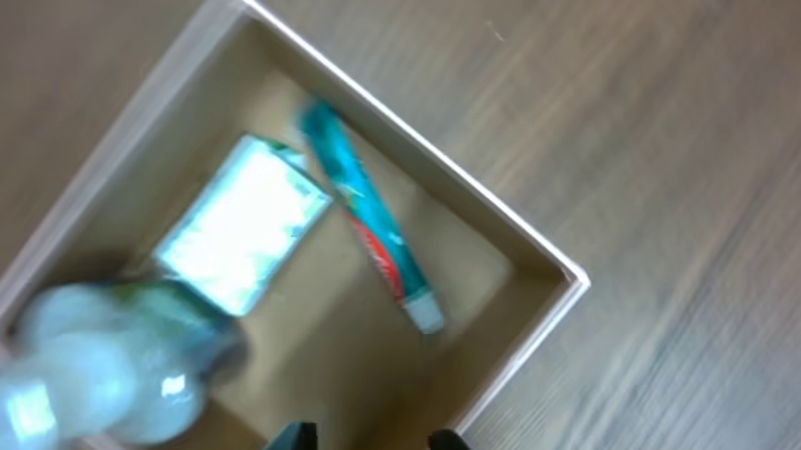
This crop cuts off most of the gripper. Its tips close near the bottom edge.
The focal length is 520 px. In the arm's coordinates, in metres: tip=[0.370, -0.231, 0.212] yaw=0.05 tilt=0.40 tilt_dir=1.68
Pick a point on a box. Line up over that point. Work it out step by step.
Box: at (344, 369)
Where the gripper would land: (376, 302)
Error right in the image ≈ -0.019 m
Error up in the image ≈ -0.041 m
Image right, in the arm's axes = (cos(yaw), sin(yaw)) = (cos(0.05), sin(0.05)) = (0.999, 0.050)
Image up, in the arm's axes = (-sin(yaw), cos(yaw)) = (-0.050, 0.999)
Move = error right × image right + error up × image up = -0.019 × (0.999, 0.050) + (-0.041) × (-0.050, 0.999) = (-0.017, -0.042) m
New position = tip + move = (0.370, -0.231) + (-0.017, -0.042) = (0.353, -0.273) m
Distance to move = √((-0.017)² + (-0.042)²) = 0.045 m
Lined up before moving (within 0.02 m)? 0.045 ≥ 0.02, so no
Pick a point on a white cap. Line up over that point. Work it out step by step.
White cap: at (421, 309)
Where the gripper would land: (376, 302)
Error right in the image ≈ 0.027 m
Error up in the image ≈ -0.001 m
Image right, in the arm's axes = (cos(yaw), sin(yaw)) = (cos(0.05), sin(0.05)) = (0.999, 0.050)
Image up, in the arm's axes = (-sin(yaw), cos(yaw)) = (-0.050, 0.999)
Move = error right × image right + error up × image up = 0.027 × (0.999, 0.050) + (-0.001) × (-0.050, 0.999) = (0.027, 0.000) m
New position = tip + move = (0.370, -0.231) + (0.027, 0.000) = (0.397, -0.231) m
Distance to move = √(0.027² + 0.000²) = 0.027 m
Lined up before moving (within 0.02 m)? 0.027 ≥ 0.02, so no
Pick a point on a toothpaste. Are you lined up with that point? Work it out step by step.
Toothpaste: at (375, 225)
Where the gripper would land: (376, 302)
Error right in the image ≈ 0.000 m
Error up in the image ≈ 0.046 m
Image right, in the arm's axes = (cos(yaw), sin(yaw)) = (cos(0.05), sin(0.05)) = (0.999, 0.050)
Image up, in the arm's axes = (-sin(yaw), cos(yaw)) = (-0.050, 0.999)
Move = error right × image right + error up × image up = 0.000 × (0.999, 0.050) + 0.046 × (-0.050, 0.999) = (-0.002, 0.046) m
New position = tip + move = (0.370, -0.231) + (-0.002, 0.046) = (0.368, -0.185) m
Distance to move = √((-0.002)² + 0.046²) = 0.046 m
Lined up (within 0.02 m)? 0.046 ≥ 0.02, so no
